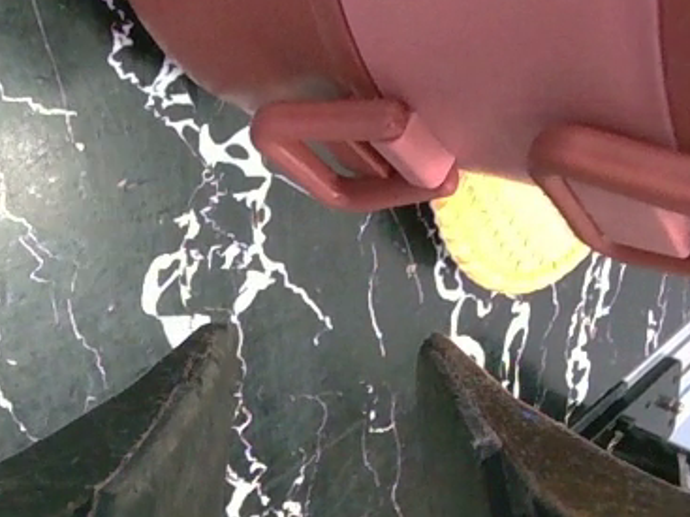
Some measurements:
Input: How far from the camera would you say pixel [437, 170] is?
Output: 16.7 centimetres.
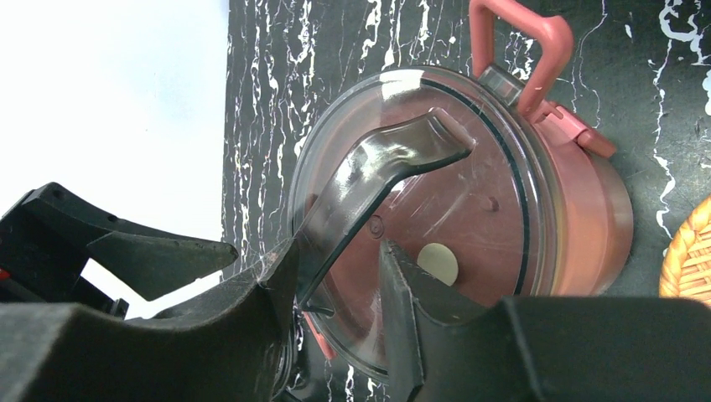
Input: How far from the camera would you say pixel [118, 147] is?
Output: 63.0 centimetres.
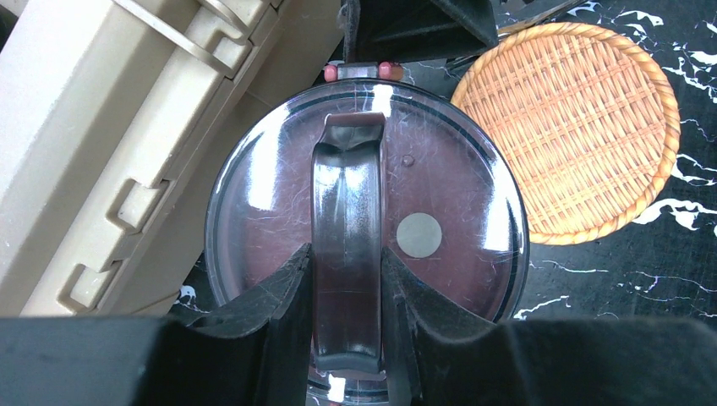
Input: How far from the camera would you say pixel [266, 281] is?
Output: 10.1 centimetres.
